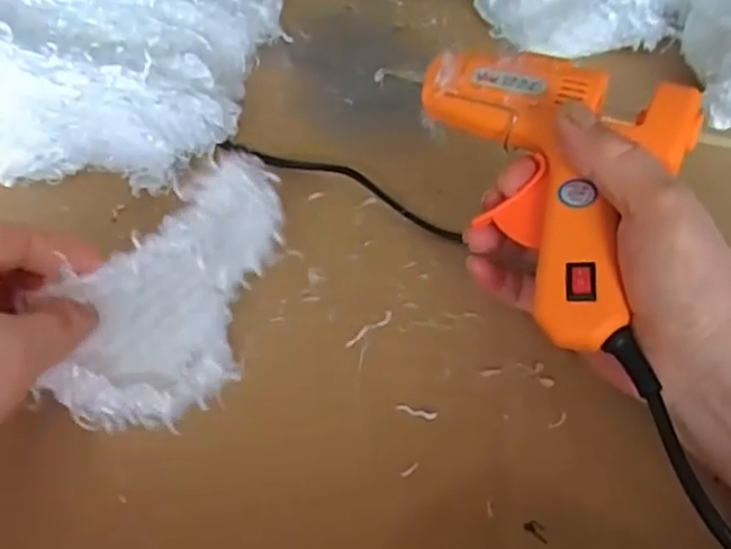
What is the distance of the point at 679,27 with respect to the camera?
1.630 feet

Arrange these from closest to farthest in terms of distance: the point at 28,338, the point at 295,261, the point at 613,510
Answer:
the point at 28,338 → the point at 613,510 → the point at 295,261

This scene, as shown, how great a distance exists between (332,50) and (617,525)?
13.65 inches

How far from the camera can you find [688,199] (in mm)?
260

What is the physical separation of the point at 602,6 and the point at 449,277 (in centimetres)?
24.2

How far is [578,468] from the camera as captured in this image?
11.31 inches

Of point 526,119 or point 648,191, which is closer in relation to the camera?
point 648,191

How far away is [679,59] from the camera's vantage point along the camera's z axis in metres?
0.478

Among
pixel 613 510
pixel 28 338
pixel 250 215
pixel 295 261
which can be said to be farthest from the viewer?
pixel 295 261

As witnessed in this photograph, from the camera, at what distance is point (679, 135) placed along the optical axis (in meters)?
0.280

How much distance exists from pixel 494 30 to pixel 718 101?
0.519ft

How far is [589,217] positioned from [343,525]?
0.494 ft

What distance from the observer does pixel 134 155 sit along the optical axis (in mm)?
389

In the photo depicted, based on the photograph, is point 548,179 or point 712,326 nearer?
point 712,326

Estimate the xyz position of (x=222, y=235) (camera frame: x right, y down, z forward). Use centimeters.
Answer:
(-6.3, -1.7, 32.1)

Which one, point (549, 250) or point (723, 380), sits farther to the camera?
point (549, 250)

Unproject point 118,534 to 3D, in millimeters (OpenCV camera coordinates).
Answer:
(-91, 96, 270)

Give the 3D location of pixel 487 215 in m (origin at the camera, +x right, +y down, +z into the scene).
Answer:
(0.051, -0.025, 0.305)

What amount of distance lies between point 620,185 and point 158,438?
0.668 feet

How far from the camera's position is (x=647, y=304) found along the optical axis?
266 millimetres

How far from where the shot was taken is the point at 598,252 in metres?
0.277

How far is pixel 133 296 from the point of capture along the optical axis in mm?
303

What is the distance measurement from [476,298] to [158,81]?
7.94 inches
